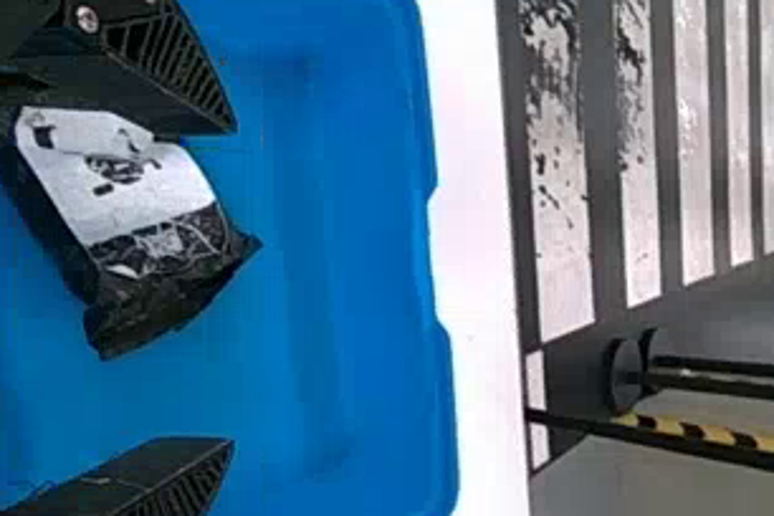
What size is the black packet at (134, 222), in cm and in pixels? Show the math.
Physical span ≈ 10.1 cm
Edge pixels: (70, 110), (191, 321)
Apparent span = √((191 - 70)² + (321 - 110)²) = 243 px
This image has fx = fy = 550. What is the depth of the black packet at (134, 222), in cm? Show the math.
Distance from the camera = focal length × physical span / apparent span = 550 × 10.1 / 243 = 22.9 cm
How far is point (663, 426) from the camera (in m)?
2.288
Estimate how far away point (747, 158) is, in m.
4.019
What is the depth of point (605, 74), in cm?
229.7
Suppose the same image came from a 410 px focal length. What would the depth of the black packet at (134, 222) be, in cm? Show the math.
Distance from the camera = focal length × physical span / apparent span = 410 × 10.1 / 243 = 17.0 cm
